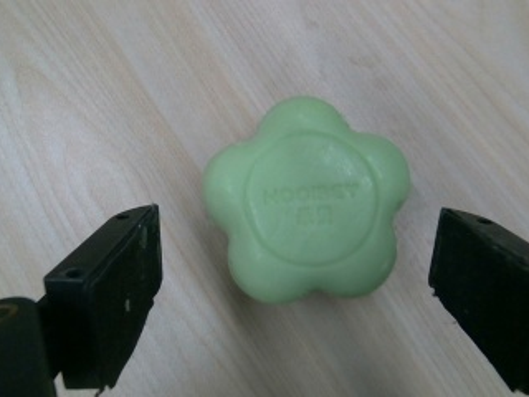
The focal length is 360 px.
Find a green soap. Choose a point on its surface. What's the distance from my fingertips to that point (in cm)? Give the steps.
Where the fingertips would meet: at (289, 219), depth ≈ 11.2 cm
Green soap: at (306, 186), depth ≈ 10.3 cm
Forward = object depth − fingertip depth = 10.3 − 11.2 = -0.9 cm
Right of the fingertips ≈ 0.4 cm
Down from the fingertips ≈ -1.0 cm
Distance = √(forward² + right² + down²) = √((-0.9)² + 0.4² + (-1.0)²) = 1.4 cm
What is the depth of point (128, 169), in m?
0.139
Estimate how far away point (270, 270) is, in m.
0.102
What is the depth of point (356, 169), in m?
0.104
